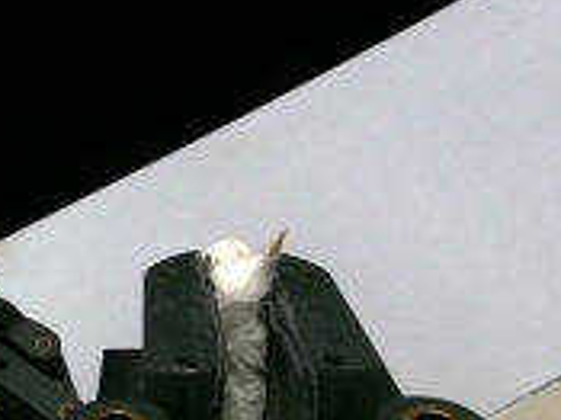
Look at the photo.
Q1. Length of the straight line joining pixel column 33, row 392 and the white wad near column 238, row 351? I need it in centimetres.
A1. 10.9 cm

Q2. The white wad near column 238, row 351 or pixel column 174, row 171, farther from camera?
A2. Pixel column 174, row 171

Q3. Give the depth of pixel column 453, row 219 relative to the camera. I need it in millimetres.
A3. 356 mm

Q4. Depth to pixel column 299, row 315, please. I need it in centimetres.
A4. 8.6 cm

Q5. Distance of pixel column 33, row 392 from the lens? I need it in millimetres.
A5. 181 mm

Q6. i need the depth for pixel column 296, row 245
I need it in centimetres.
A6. 37.7 cm

